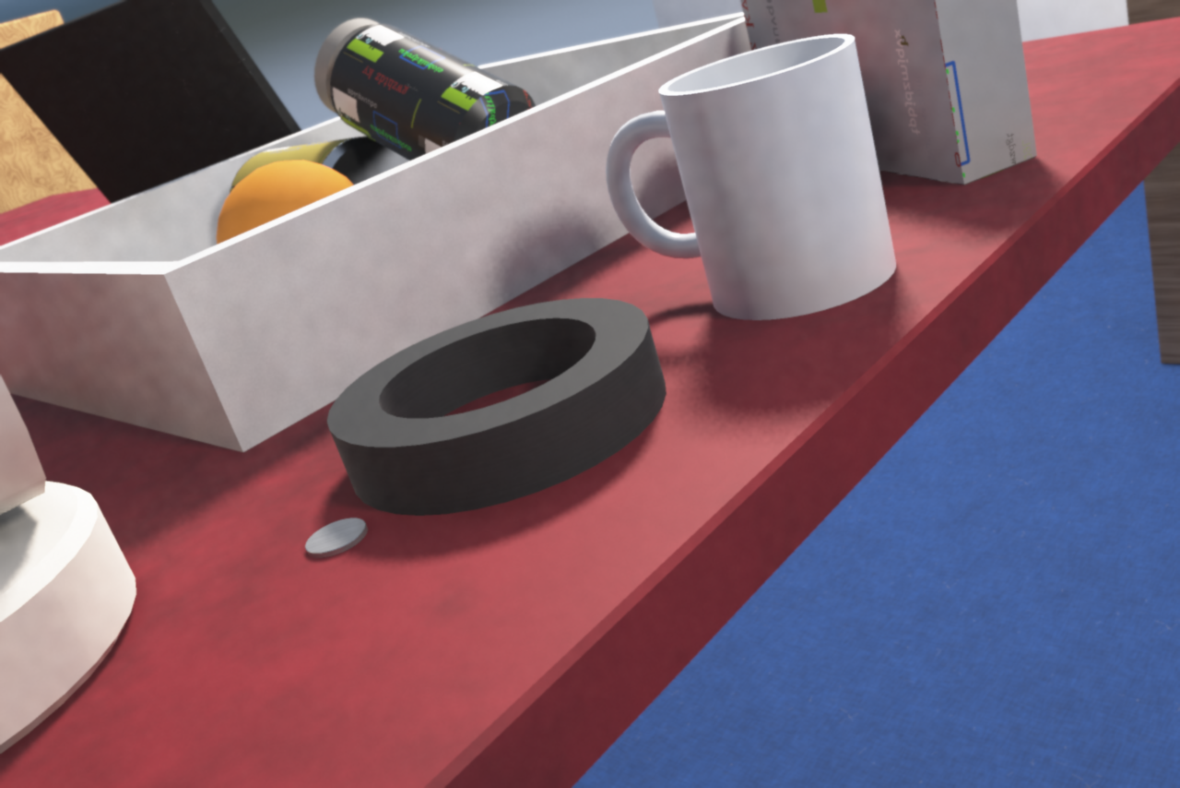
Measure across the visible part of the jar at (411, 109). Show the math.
True size: about 5.8 cm
Edge pixels: (392, 150), (441, 49)
Size in pixels = sqrt((441 - 392)^2 + (150 - 49)^2) = 112 px
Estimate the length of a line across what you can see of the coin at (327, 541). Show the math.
True size: about 1.9 cm
Edge pixels: (307, 552), (365, 523)
Size in pixels = sqrt((365 - 307)^2 + (552 - 523)^2) = 65 px
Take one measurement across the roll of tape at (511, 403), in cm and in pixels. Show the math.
True size: about 10.5 cm
Edge pixels: (342, 460), (657, 355)
Size in pixels = sqrt((657 - 342)^2 + (460 - 355)^2) = 332 px
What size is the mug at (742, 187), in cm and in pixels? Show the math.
True size: about 10.6 cm
Edge pixels: (615, 211), (876, 163)
Size in pixels = sqrt((876 - 615)^2 + (211 - 163)^2) = 265 px
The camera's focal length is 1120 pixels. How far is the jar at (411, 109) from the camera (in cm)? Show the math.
Depth = focal length * true size / size in pixels = 1120 * 5.8 / 112 = 58.0 cm
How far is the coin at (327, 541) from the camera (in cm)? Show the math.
Depth = focal length * true size / size in pixels = 1120 * 1.9 / 65 = 32.7 cm
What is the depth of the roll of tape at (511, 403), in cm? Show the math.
Depth = focal length * true size / size in pixels = 1120 * 10.5 / 332 = 35.4 cm
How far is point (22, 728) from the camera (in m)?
0.28
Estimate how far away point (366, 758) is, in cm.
23.9
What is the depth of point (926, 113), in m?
0.49
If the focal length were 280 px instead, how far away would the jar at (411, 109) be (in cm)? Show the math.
Depth = focal length * true size / size in pixels = 280 * 5.8 / 112 = 14.5 cm
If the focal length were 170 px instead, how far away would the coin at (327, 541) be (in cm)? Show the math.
Depth = focal length * true size / size in pixels = 170 * 1.9 / 65 = 5.0 cm
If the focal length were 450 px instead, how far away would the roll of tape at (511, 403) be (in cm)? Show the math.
Depth = focal length * true size / size in pixels = 450 * 10.5 / 332 = 14.2 cm
